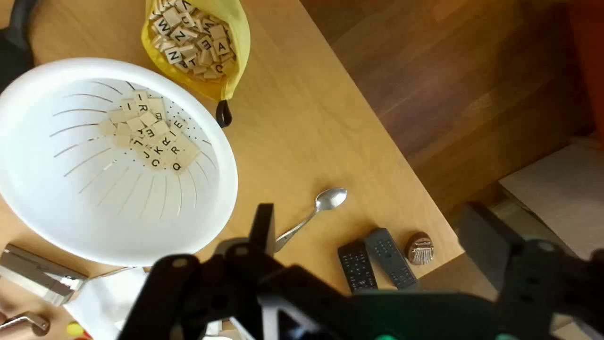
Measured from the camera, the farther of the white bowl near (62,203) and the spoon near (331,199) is the spoon.
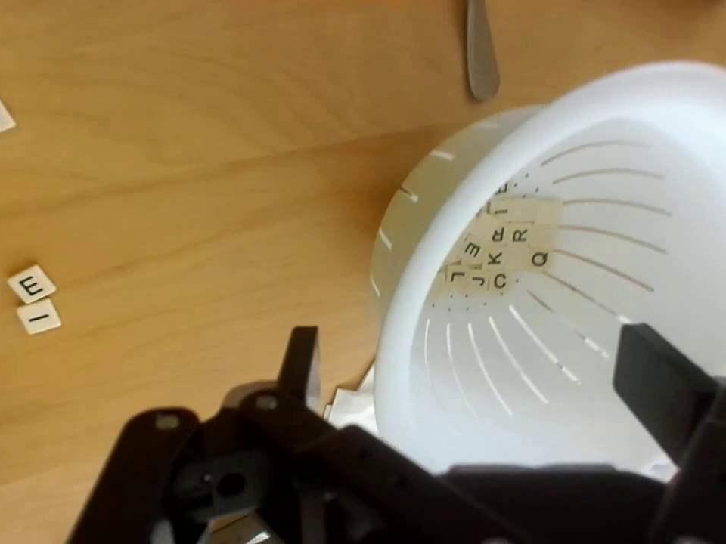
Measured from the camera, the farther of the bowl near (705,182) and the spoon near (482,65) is the spoon.
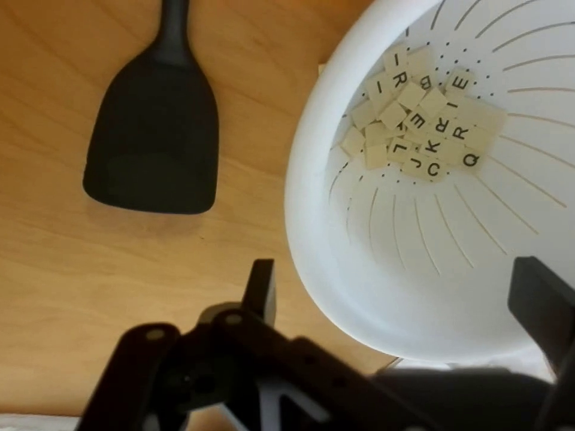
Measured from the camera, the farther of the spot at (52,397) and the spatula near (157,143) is the spot at (52,397).
